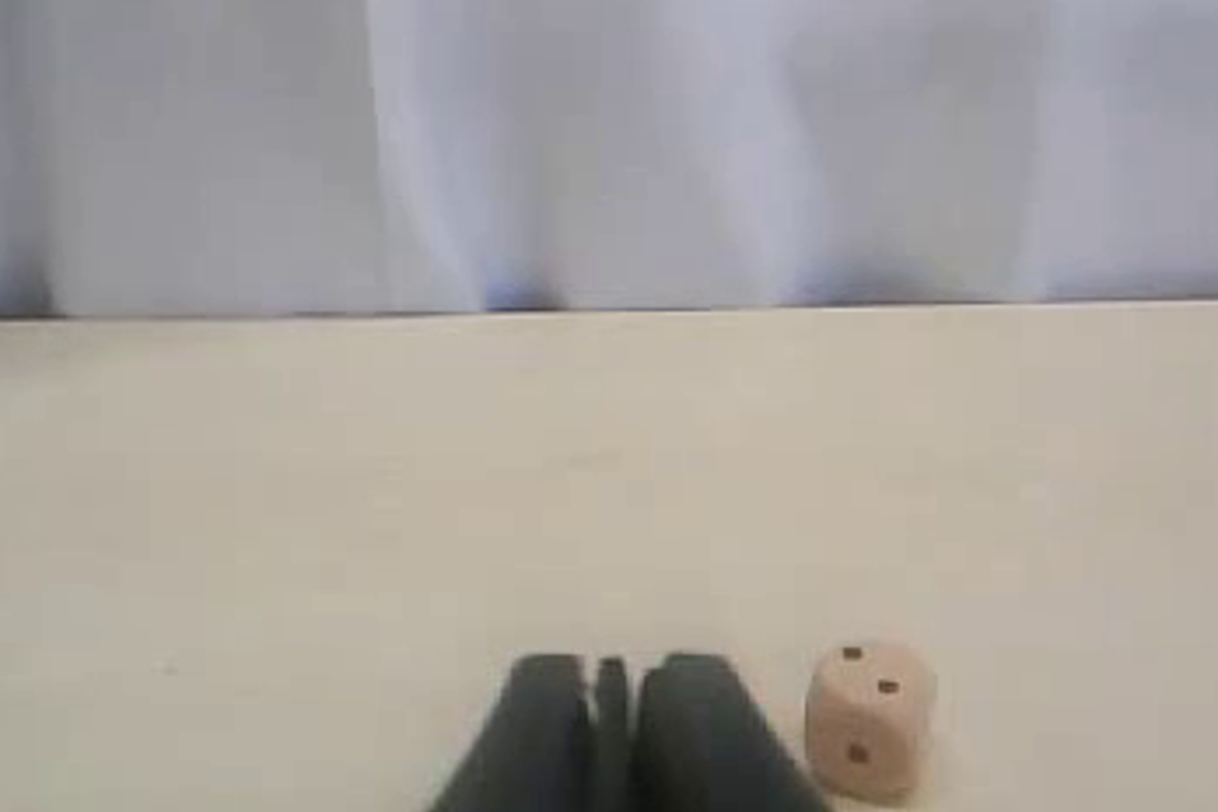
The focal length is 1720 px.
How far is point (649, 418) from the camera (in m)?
0.615
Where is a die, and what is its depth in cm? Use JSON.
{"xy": [869, 715], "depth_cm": 42.3}
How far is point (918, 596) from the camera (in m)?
0.514
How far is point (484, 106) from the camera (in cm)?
65.3
